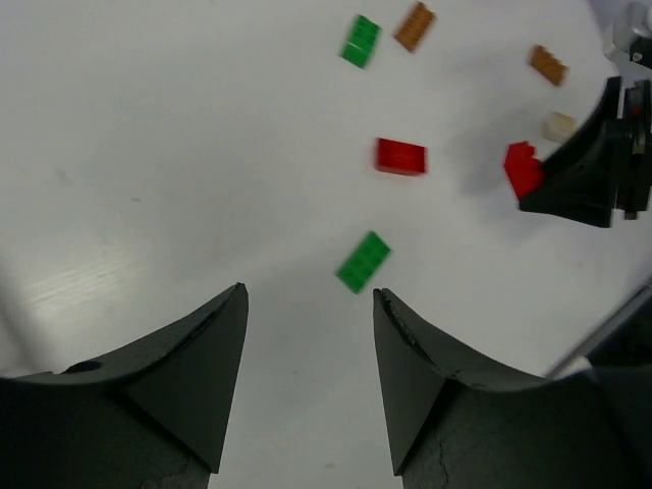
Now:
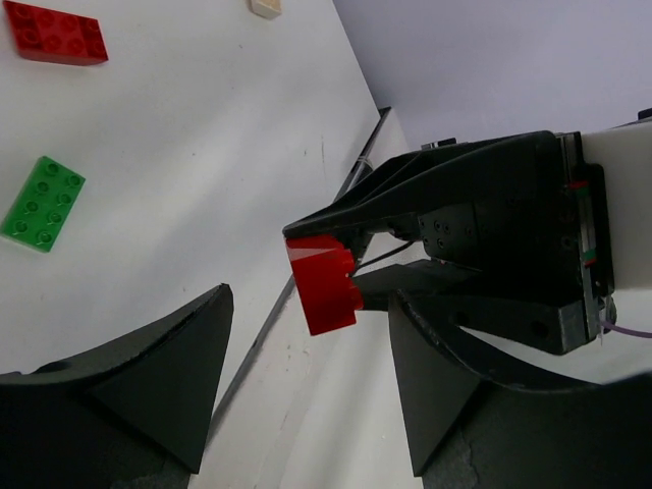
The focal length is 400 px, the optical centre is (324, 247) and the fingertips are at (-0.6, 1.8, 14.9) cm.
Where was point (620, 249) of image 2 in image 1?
out of view
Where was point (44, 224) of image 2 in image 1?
[361, 274]
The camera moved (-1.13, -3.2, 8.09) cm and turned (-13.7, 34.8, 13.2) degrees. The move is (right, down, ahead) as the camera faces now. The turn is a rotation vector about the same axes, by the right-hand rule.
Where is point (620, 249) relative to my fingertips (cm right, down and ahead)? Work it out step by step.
In image 1: out of view, so can't triangulate
Depth ≈ 14.3 cm
Right of the camera ≈ 10.8 cm
Down from the camera ≈ 0.1 cm
From the fingertips = (right, down, depth) - fingertips = (10.8, 0.1, 14.3) - (-0.6, 1.8, 14.9) = (11.4, -1.7, -0.6) cm
If I closed now, would that point be between the fingertips? no
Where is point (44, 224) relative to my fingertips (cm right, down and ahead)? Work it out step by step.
In image 1: (361, 274)
Lens distortion: too large to triangulate
Depth ≈ 28.2 cm
Right of the camera ≈ -20.0 cm
Down from the camera ≈ -1.6 cm
From the fingertips = (right, down, depth) - fingertips = (-20.0, -1.6, 28.2) - (-0.6, 1.8, 14.9) = (-19.4, -3.4, 13.3) cm
If I closed now, would that point be between the fingertips? no
